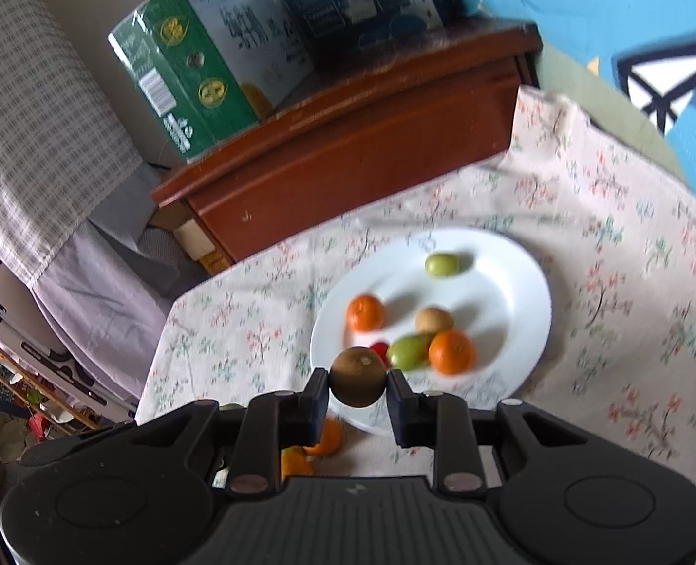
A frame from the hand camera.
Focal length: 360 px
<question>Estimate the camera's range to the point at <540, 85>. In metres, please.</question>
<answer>That's 0.32 metres.</answer>
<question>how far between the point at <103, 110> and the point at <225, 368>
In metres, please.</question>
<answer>Straight line: 0.62 metres.</answer>
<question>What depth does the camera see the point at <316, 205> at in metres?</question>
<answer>0.44 metres.</answer>
